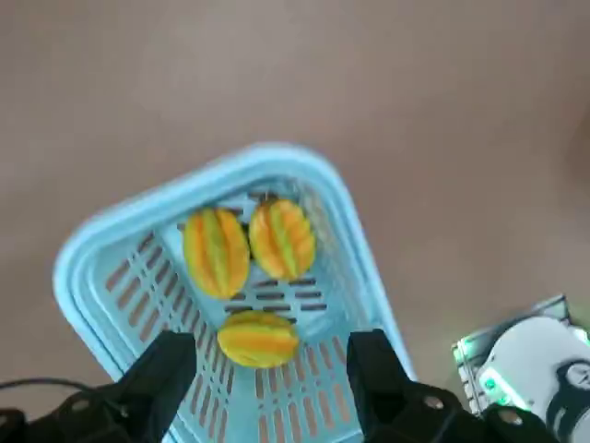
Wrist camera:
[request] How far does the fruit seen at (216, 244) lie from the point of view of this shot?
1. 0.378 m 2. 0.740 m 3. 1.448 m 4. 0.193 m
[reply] 1
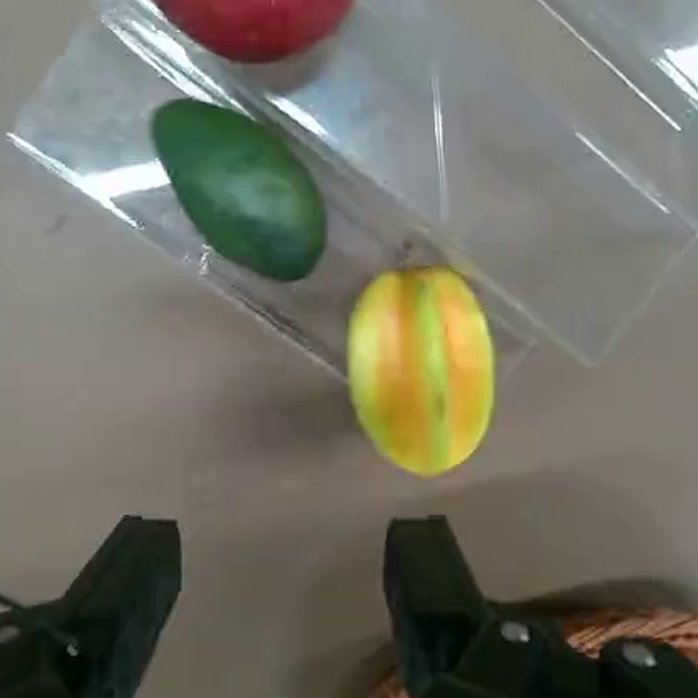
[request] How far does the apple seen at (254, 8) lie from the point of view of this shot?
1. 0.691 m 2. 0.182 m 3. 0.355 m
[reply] 2
